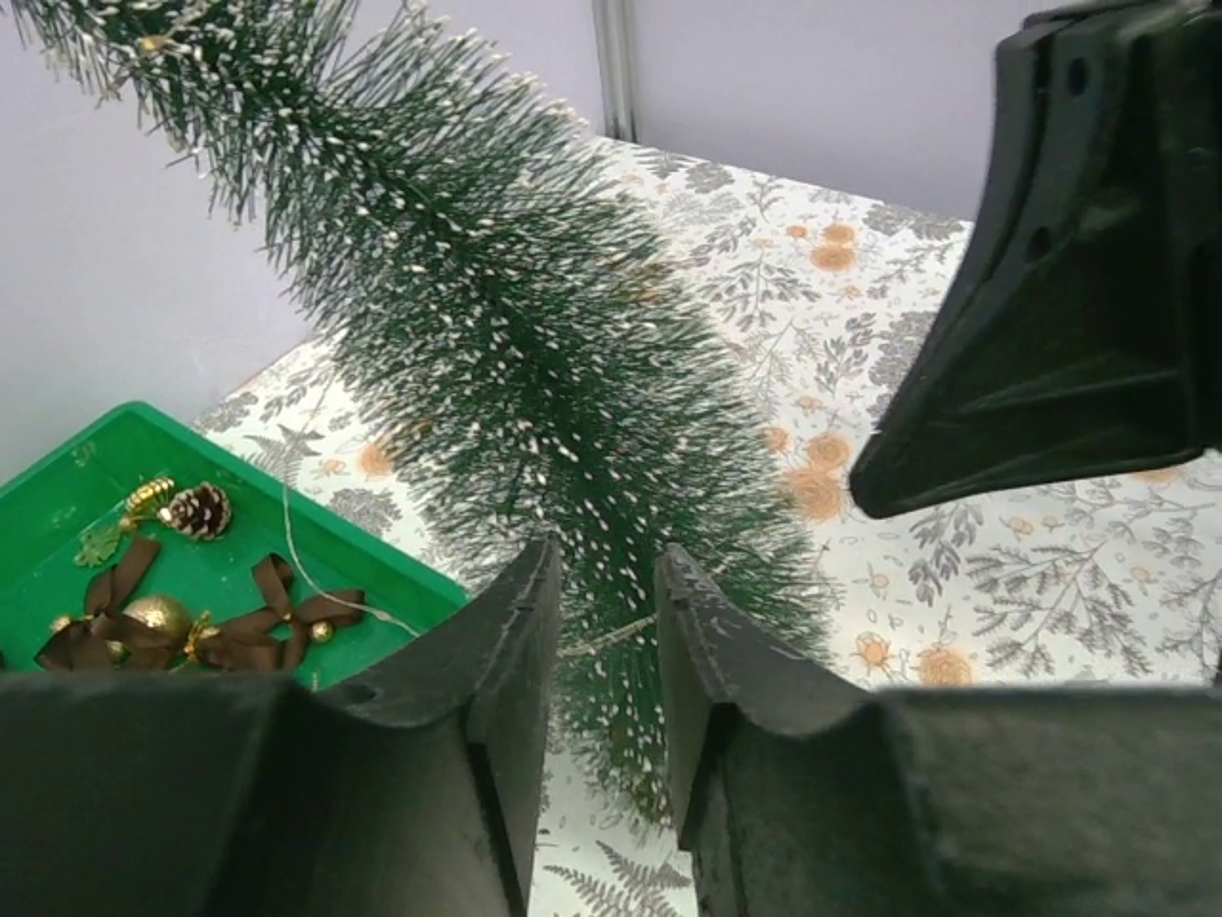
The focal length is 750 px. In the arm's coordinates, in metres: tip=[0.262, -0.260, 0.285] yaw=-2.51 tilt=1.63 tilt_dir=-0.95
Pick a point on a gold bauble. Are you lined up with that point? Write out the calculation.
Gold bauble: at (159, 612)
Going straight down, the gripper lands at: (677, 912)
Offset right in the image ≈ -0.303 m
Offset up in the image ≈ 0.157 m
Image right, in the arm's axes = (cos(yaw), sin(yaw)) = (cos(-2.51), sin(-2.51)) = (-0.807, -0.590)
Image up, in the arm's axes = (-sin(yaw), cos(yaw)) = (0.590, -0.807)
Move = offset right × image right + offset up × image up = -0.303 × (-0.807, -0.590) + 0.157 × (0.590, -0.807) = (0.337, 0.052) m
Goal = tip + move = (0.262, -0.260) + (0.337, 0.052) = (0.599, -0.208) m
Distance to move = √(0.337² + 0.052²) = 0.341 m
Lined up (within 0.02 m)? 0.341 ≥ 0.02, so no
